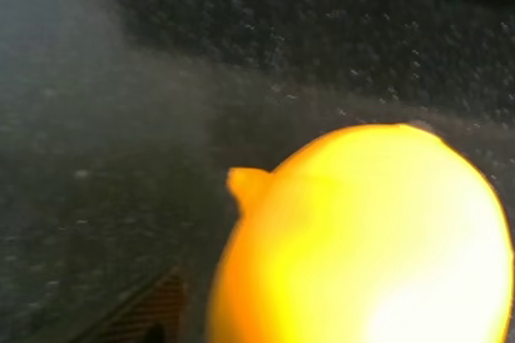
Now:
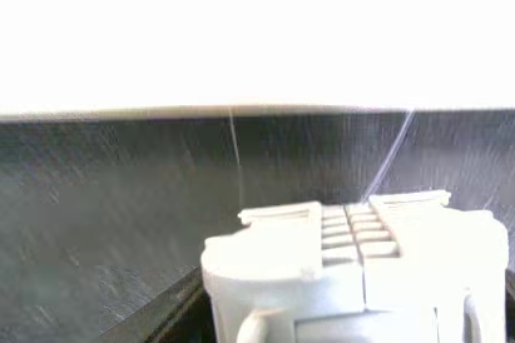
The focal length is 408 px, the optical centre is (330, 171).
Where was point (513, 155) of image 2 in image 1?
out of view
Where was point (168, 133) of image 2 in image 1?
out of view
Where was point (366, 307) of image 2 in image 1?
out of view
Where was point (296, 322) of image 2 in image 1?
out of view
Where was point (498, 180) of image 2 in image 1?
out of view
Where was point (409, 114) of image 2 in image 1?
out of view
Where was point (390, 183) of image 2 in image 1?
out of view
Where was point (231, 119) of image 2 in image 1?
out of view
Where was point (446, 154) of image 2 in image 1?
out of view
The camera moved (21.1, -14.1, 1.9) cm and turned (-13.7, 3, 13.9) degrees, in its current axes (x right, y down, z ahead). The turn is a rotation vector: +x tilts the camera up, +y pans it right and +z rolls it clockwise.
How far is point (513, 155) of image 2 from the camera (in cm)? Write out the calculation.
In image 1: out of view, so can't triangulate
Depth ≈ 21.1 cm
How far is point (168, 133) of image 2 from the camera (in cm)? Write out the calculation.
In image 1: out of view, so can't triangulate
Depth ≈ 20.8 cm
